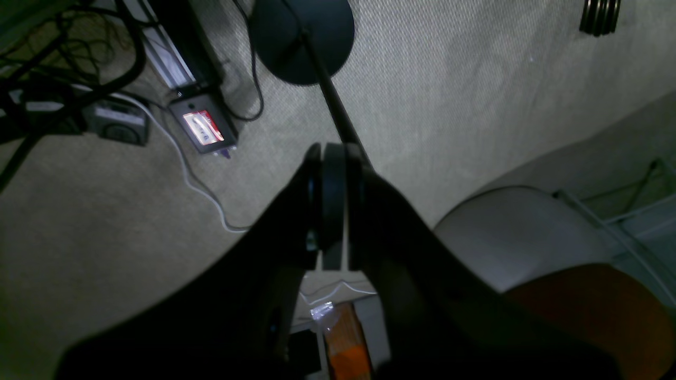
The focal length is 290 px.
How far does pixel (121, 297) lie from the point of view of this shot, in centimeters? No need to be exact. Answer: 108
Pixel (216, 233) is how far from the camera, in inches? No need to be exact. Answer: 38
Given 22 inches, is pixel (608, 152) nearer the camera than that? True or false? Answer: False
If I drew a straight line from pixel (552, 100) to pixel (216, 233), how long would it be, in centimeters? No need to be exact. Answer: 114
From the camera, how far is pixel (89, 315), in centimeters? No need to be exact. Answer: 111
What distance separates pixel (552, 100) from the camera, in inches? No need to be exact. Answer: 35
